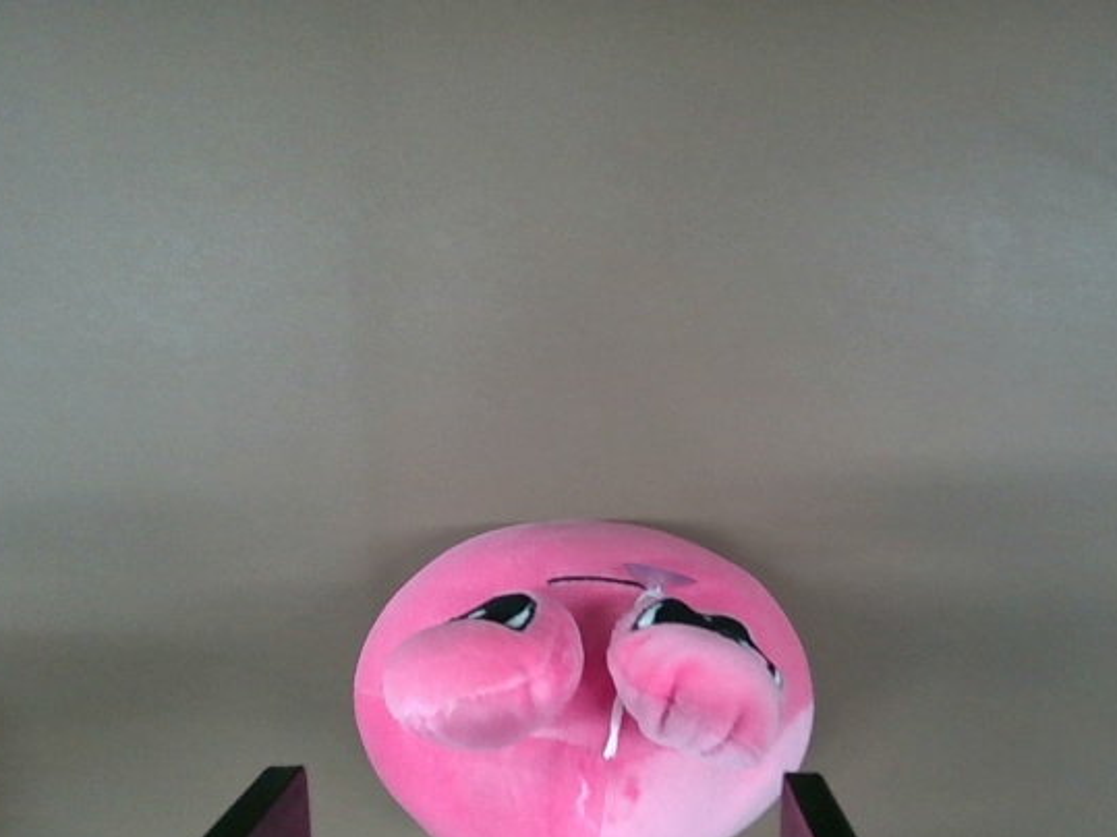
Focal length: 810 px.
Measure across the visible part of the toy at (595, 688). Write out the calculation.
Physical size: about 16.0 cm
Edges: (411, 812), (756, 582)
Size in the image = sqrt((756 - 411)^2 + (812 - 582)^2) = 415 px
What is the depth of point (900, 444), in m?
0.39
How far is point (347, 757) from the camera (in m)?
0.41
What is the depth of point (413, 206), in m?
0.37
